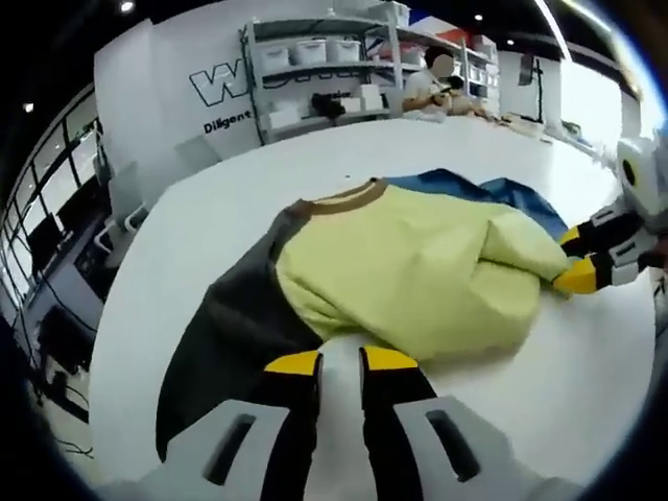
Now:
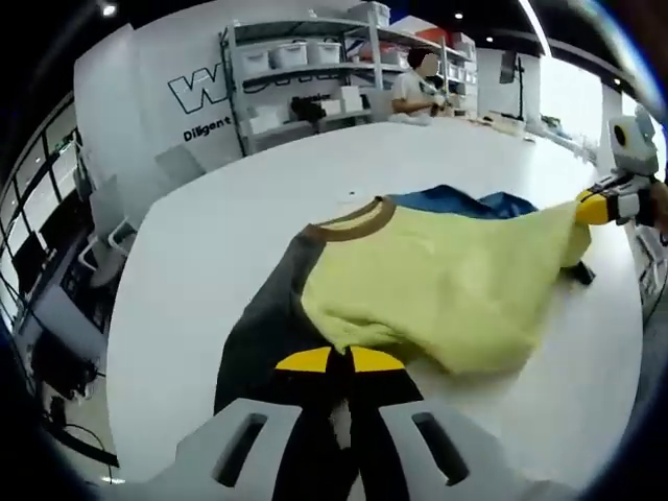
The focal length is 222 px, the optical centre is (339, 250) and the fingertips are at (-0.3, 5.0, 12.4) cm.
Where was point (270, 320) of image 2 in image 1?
[246, 284]
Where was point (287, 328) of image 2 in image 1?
[260, 291]
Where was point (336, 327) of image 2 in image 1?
[303, 295]
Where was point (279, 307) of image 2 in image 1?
[256, 272]
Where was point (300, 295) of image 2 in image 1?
[274, 262]
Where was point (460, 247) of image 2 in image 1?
[449, 225]
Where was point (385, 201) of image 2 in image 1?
[378, 182]
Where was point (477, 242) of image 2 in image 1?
[468, 221]
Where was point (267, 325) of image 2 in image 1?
[243, 288]
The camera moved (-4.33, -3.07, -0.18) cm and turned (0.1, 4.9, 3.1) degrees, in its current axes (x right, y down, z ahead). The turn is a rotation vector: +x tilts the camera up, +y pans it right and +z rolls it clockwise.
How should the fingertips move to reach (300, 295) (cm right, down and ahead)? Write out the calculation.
Same point in image 1: (274, 262)
Lens distortion: small
Without the rotation = (274, 262) rotated by (-0.1, -4.9, -3.1) degrees = (254, 267)
Parallax in x = 254 - 300 = -46 px
Pixels from centre = 254 - 339 = -85 px
Depth = (focal length * move right - pixels from centre * move ahead) / parallax = (222 * (-4.33) - (-85) * (-0.18)) / (-46) = (-961.26 - 15.3) / (-46) = -976.56 / (-46) = 21.2 cm
Right of the camera ≈ -3.8 cm
Down from the camera ≈ 4.5 cm
Offset = (right, down, depth) - fingertips = (-3.8, 4.5, 21.2) - (-0.3, 5.0, 12.4) = (-3.5, -0.5, 8.8) cm
Is that point where the fingertips would close? no
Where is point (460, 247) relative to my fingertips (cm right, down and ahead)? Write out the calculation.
Same point in image 1: (449, 225)
Lens distortion: too large to triangulate
Depth by eye ≈ 23.0 cm
Right of the camera ≈ 14.1 cm
Down from the camera ≈ -0.3 cm
Offset = (right, down, depth) - fingertips = (14.1, -0.3, 23.0) - (-0.3, 5.0, 12.4) = (14.4, -5.3, 10.6) cm
Is that point where the fingertips would close? no
